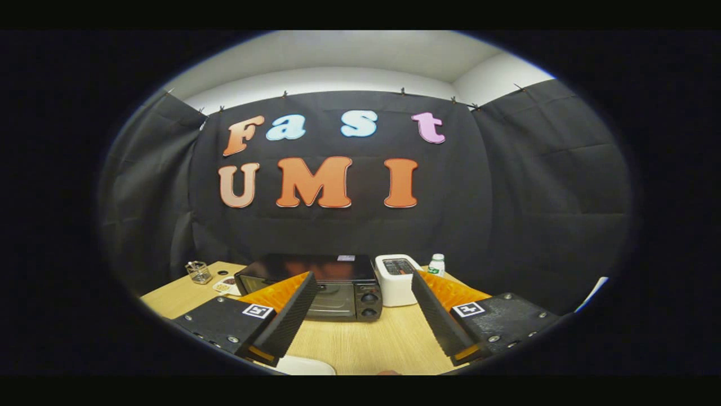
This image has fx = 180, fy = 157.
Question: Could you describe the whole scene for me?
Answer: A wide fisheye view shows a light wooden table with a dark countertop oven, a white appliance and a small white bottle on it. Behind the table hangs black fabric decorated with large colourful letters. Two black and orange gripper fingers reach in from the bottom of the view.

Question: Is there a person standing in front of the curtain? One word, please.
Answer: No

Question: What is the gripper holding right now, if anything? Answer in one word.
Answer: Nothing

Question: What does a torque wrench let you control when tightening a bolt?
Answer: How tightly it's turned

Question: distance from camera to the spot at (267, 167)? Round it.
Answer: 79 cm

